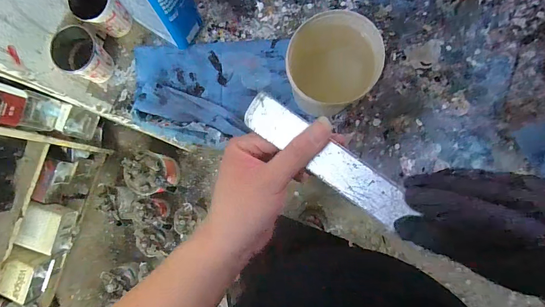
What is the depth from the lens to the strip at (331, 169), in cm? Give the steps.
Opposite edges: (253, 98), (419, 216)
Physical size across the view ~ 16.8 cm
Size in the image = sqrt((419 - 253)**2 + (216 - 98)**2) = 204 px
Focal length ~ 320 px
Depth = focal length * physical size / size in the image = 320 * 16.8 / 204 = 26.4 cm
